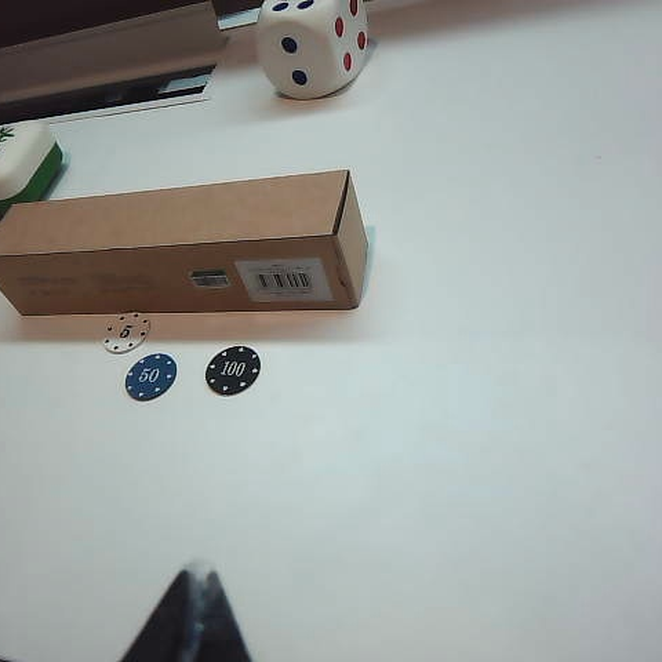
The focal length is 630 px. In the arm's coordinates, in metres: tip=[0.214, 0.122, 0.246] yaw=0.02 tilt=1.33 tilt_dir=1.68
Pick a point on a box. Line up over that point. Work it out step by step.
Box: at (258, 244)
Going straight down, the gripper lands: below the image
Gap right in the image: about -0.046 m
Gap up in the image: about 0.274 m
Image right, in the arm's axes = (cos(yaw), sin(yaw)) = (cos(0.02), sin(0.02)) = (1.000, 0.020)
Image up, in the arm's axes = (-sin(yaw), cos(yaw)) = (-0.020, 1.000)
Move = gap right * image right + gap up * image up = -0.046 * (1.000, 0.020) + 0.274 * (-0.020, 1.000) = (-0.051, 0.273) m
Goal = tip + move = (0.214, 0.122) + (-0.051, 0.273) = (0.163, 0.395) m
Distance to move = sqrt((-0.051)^2 + 0.273^2) = 0.278 m
Already lined up (within 0.02 m)? 0.278 >= 0.02, so no
